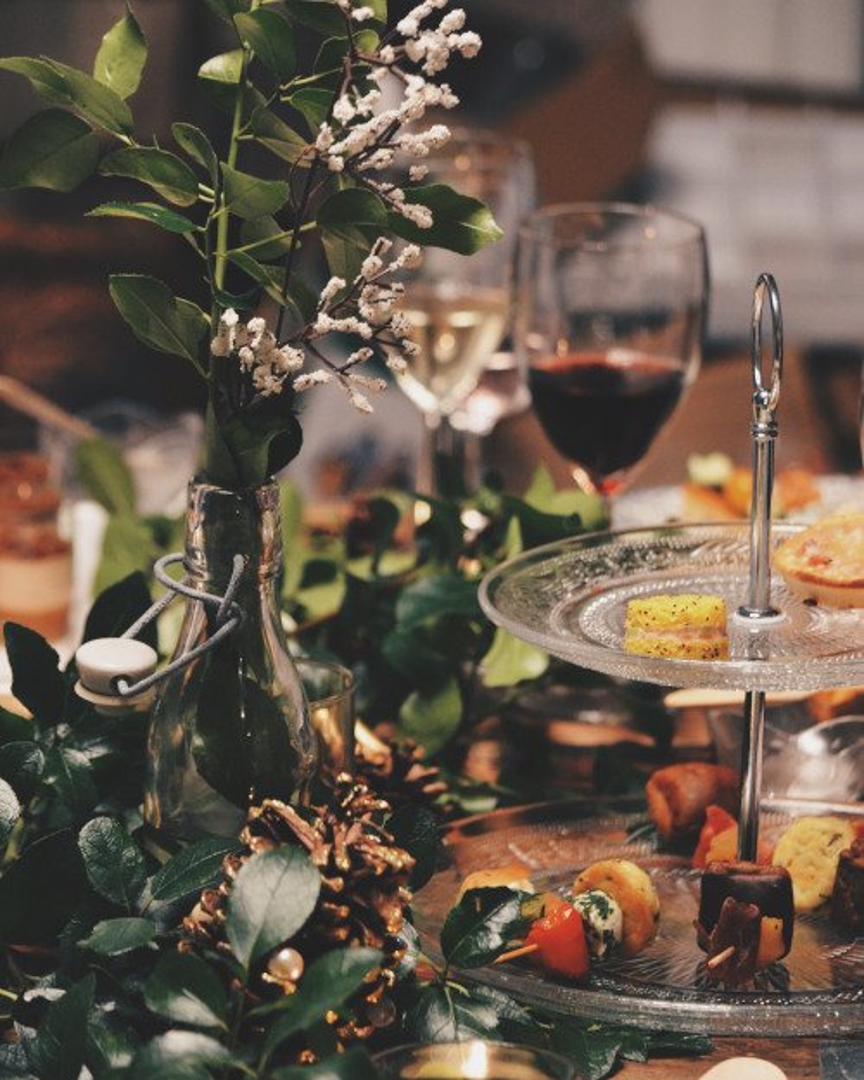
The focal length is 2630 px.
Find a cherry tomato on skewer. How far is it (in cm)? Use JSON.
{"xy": [560, 942], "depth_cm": 86.9}
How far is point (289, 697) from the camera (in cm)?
89.2
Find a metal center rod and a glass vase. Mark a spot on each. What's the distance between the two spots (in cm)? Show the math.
Metal center rod: at (759, 553), depth ≈ 92.7 cm
Glass vase: at (228, 685), depth ≈ 88.2 cm
Offset in the image plane ≈ 18.9 cm
Depth offset = 92.7 − 88.2 = 4.5 cm
Distance = √(offset in the image plane² + depth offset²) = √(18.9² + 4.5²) = 19.4 cm
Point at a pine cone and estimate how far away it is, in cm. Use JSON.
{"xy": [343, 897], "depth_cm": 81.1}
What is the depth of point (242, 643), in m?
0.887
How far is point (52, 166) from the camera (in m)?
0.854
